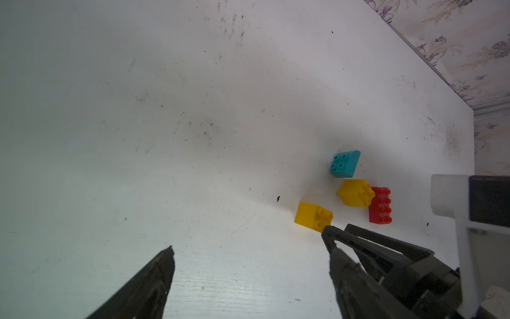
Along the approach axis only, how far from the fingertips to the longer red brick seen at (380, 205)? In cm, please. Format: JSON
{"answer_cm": 19.9}
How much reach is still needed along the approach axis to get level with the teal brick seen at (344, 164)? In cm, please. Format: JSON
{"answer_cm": 20.0}
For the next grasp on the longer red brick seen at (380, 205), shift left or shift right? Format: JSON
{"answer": "right"}
